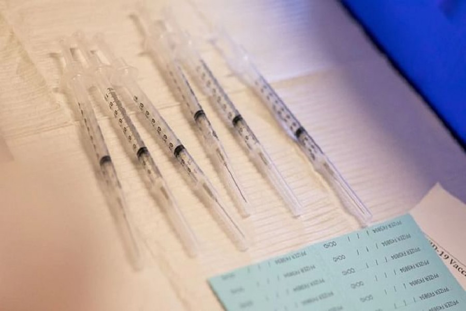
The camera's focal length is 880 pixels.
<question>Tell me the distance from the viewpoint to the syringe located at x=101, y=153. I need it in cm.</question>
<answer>about 45.6 centimeters</answer>
